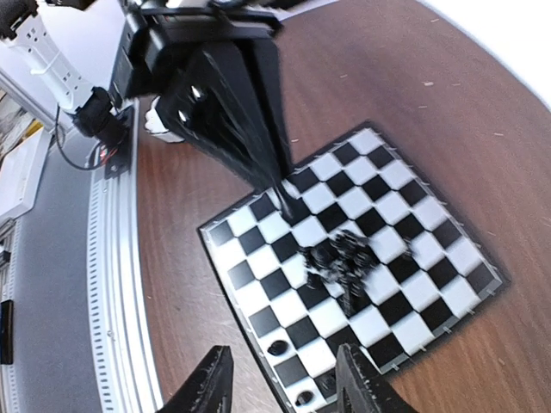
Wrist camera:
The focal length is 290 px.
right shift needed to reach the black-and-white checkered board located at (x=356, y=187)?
Yes
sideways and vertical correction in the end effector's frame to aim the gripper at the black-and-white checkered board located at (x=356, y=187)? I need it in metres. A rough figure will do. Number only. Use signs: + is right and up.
0.09, -0.03
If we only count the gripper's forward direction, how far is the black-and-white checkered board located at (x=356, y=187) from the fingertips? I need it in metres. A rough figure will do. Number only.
0.26
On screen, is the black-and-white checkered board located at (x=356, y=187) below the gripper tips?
No
